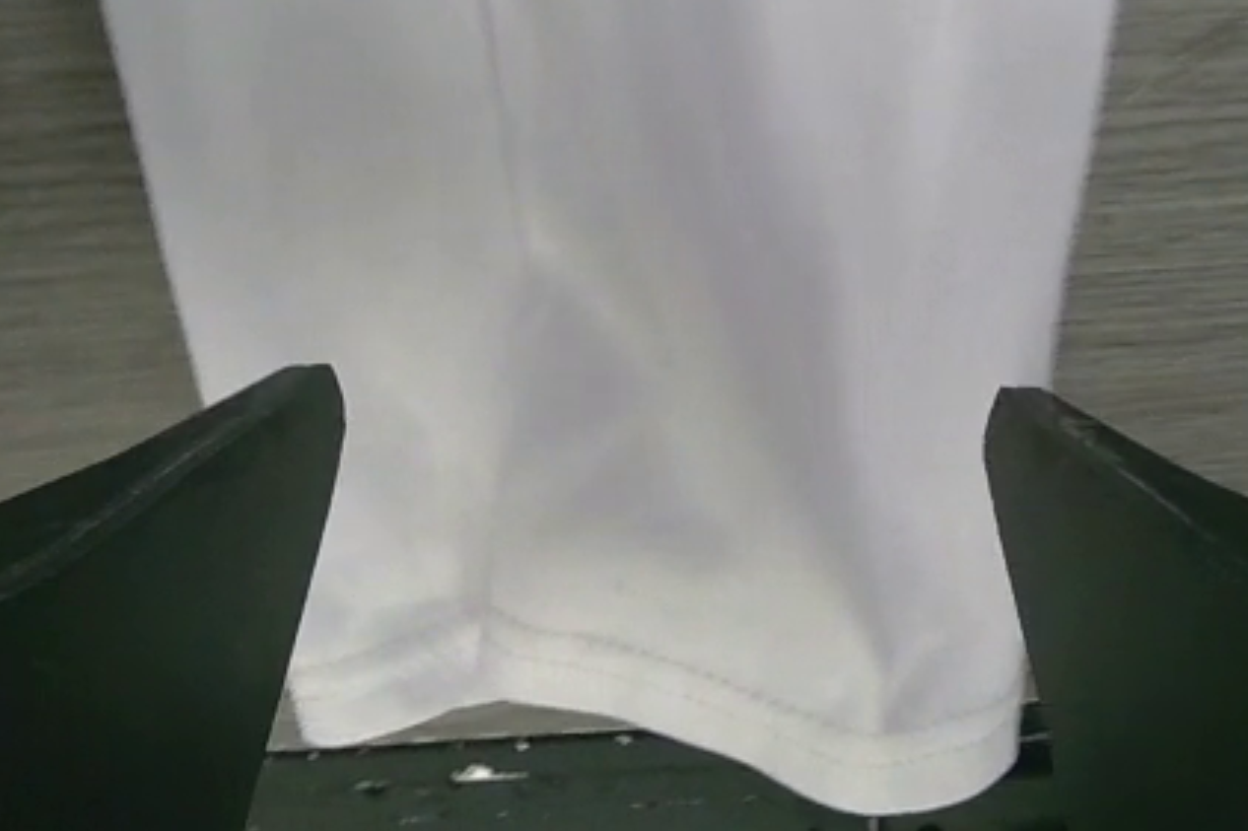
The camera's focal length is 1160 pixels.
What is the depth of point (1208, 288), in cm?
23.0
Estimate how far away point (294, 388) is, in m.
0.136
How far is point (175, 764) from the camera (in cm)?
10.3
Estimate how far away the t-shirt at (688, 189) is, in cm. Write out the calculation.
True size: about 17.2 cm
Opposite edges: (149, 189), (1077, 189)
Apparent size = 1077 - 149 = 928 px
Distance = focal length * true size / apparent size = 1160 * 17.2 / 928 = 21.5 cm
